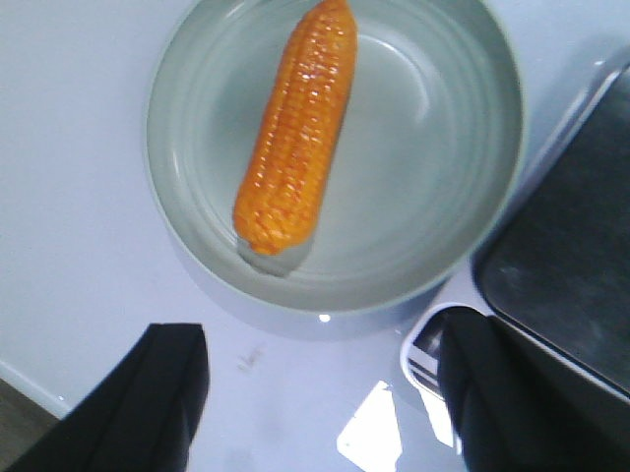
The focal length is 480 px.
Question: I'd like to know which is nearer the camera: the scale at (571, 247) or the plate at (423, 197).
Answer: The scale

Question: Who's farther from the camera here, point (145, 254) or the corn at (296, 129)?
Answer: Point (145, 254)

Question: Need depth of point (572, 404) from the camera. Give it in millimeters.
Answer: Roughly 80 mm

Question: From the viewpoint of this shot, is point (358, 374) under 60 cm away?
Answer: Yep

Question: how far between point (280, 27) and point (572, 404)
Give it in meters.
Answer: Roughly 0.244 m

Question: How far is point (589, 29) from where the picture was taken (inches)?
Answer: Roughly 10.2 in

